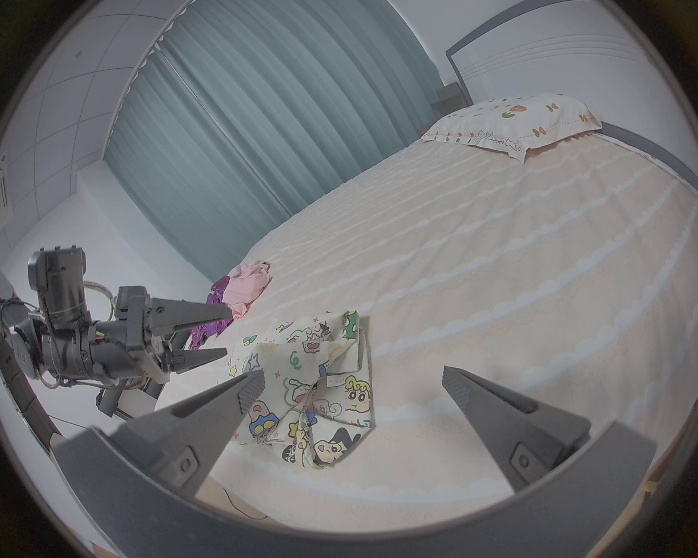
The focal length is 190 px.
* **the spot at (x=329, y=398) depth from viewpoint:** 0.2 meters.
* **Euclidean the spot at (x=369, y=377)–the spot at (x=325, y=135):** 1.6 meters.
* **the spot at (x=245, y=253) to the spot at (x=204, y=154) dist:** 1.1 meters.
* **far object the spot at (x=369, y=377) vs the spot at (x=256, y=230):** The spot at (x=256, y=230).
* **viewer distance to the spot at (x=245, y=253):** 2.0 meters.
